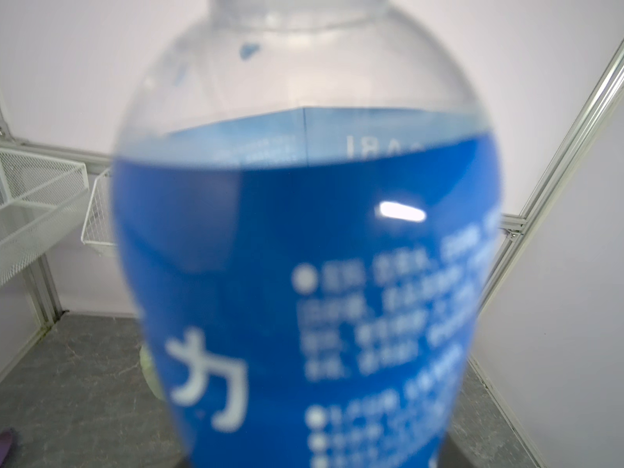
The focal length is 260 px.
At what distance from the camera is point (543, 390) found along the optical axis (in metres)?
0.663

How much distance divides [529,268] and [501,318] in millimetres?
167

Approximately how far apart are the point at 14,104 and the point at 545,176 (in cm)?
115.1

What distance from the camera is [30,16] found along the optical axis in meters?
0.426

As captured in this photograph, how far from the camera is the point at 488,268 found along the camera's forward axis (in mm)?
794

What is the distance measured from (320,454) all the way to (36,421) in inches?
27.19

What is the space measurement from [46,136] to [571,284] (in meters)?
1.168

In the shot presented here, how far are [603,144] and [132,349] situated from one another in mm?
1178

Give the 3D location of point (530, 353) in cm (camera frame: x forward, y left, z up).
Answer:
(70.0, -59.0, -30.1)

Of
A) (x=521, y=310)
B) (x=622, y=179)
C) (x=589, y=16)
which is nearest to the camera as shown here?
(x=589, y=16)

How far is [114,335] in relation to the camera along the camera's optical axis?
0.650 m

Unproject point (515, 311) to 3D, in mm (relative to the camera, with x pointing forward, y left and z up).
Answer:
(748, -587, -207)

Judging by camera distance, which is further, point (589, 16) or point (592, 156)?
point (592, 156)

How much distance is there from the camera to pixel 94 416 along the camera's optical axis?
51.2 cm

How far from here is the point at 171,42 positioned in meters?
0.449

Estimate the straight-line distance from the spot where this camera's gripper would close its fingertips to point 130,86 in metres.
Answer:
0.592

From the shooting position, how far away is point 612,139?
0.569 m

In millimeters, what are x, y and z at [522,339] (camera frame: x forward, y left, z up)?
(723, -586, -273)

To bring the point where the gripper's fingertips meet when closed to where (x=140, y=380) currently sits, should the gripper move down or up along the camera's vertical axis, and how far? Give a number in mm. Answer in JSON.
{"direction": "down", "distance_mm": 245}

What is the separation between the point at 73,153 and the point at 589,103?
3.650 feet

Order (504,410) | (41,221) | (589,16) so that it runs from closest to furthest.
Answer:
(41,221) < (589,16) < (504,410)

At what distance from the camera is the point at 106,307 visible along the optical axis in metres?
0.704

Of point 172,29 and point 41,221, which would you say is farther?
point 172,29

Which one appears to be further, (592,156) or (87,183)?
(592,156)

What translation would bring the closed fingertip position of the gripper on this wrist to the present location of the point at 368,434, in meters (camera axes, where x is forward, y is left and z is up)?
(0.021, -0.023, -0.032)

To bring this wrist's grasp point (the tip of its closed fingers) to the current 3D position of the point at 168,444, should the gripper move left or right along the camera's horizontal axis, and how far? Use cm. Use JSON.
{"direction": "left", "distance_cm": 26.4}

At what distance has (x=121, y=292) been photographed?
68.9cm
